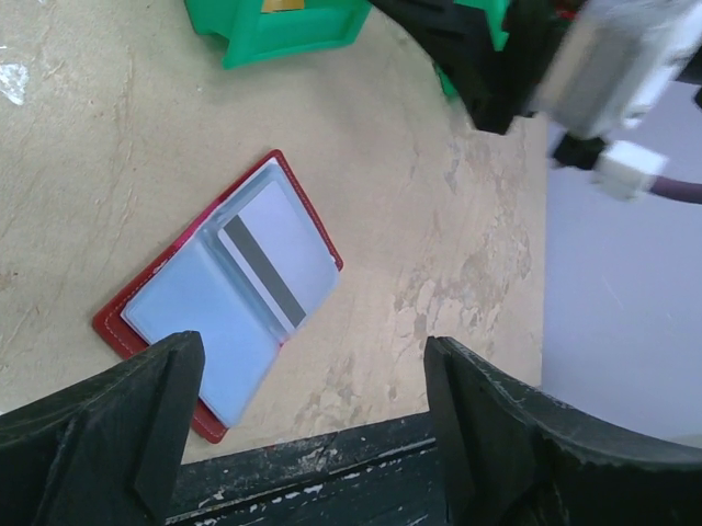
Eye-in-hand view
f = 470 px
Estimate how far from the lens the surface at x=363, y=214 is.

About 15.6 inches from the camera.

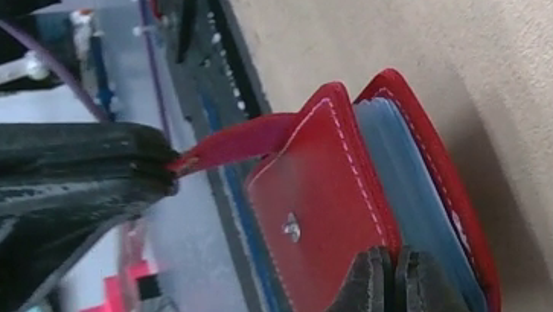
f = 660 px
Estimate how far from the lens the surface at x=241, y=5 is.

About 14.4 inches from the camera.

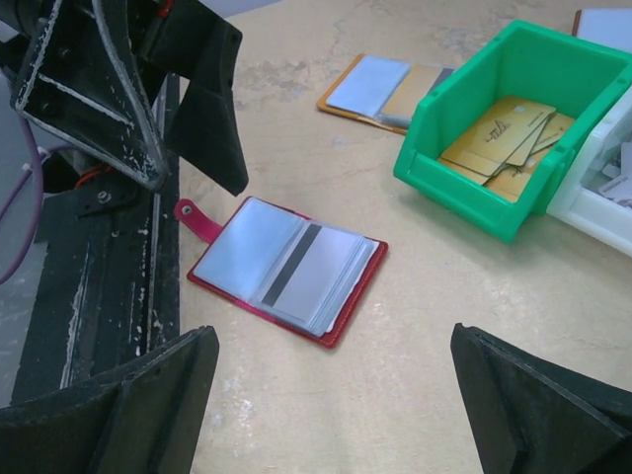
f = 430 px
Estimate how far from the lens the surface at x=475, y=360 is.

About 4.8 inches from the camera.

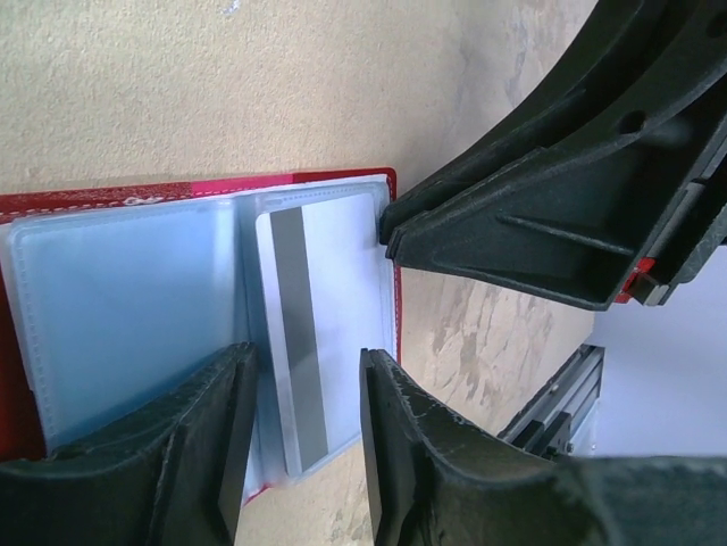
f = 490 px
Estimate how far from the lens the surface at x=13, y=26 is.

About 3.6 inches from the camera.

